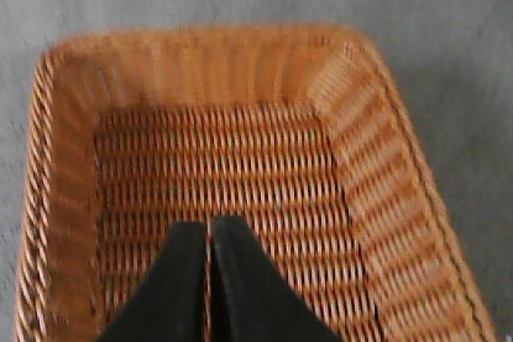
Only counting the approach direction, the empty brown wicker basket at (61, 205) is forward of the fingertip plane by 228 mm.
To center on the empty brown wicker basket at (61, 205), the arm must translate left.
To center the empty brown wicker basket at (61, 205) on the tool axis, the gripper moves 93 mm left and 114 mm down.
